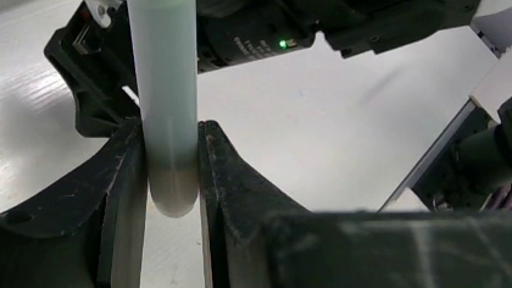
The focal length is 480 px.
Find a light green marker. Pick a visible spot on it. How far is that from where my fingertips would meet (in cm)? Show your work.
Where the fingertips would meet: pixel (173, 128), depth ~ 14.9 cm
Light green marker: pixel (162, 21), depth ~ 9.5 cm
Ahead = object depth - fingertip depth = 9.5 - 14.9 = -5.4 cm
Right of the fingertips ~ 0.0 cm
Down from the fingertips ~ -2.7 cm
Distance = sqrt(ahead**2 + right**2 + down**2) = sqrt((-5.4)**2 + 0.0**2 + (-2.7)**2) = 6.0 cm
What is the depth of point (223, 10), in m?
0.23
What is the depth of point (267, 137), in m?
0.47
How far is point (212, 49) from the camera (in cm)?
27.1
